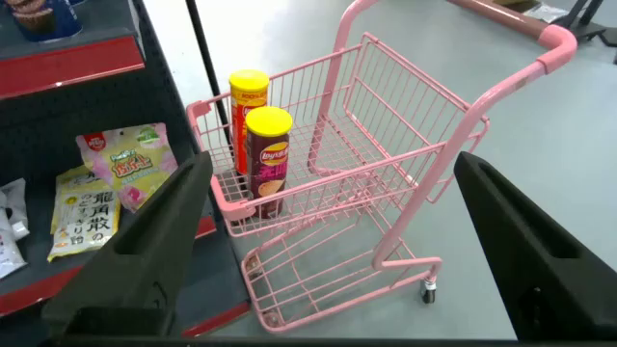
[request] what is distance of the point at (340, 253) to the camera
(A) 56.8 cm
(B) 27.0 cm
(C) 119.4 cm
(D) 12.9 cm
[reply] (C) 119.4 cm
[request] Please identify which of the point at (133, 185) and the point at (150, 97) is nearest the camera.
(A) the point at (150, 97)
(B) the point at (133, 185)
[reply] (B) the point at (133, 185)
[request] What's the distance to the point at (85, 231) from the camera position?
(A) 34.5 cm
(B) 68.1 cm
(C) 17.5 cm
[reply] (B) 68.1 cm
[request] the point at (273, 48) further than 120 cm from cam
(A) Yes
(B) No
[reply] (A) Yes
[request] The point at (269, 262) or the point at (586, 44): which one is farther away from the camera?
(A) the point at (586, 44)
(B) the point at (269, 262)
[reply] (A) the point at (586, 44)
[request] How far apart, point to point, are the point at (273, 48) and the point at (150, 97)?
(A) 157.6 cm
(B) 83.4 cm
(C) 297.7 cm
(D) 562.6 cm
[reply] (A) 157.6 cm
